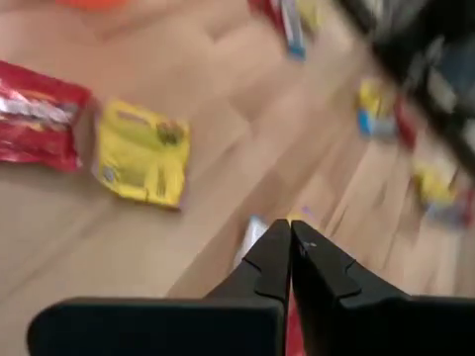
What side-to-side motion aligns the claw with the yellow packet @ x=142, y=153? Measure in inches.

left 4.0 in

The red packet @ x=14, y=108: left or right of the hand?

left

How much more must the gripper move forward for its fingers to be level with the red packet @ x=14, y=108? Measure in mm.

105 mm

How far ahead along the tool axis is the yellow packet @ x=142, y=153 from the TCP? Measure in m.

0.137 m

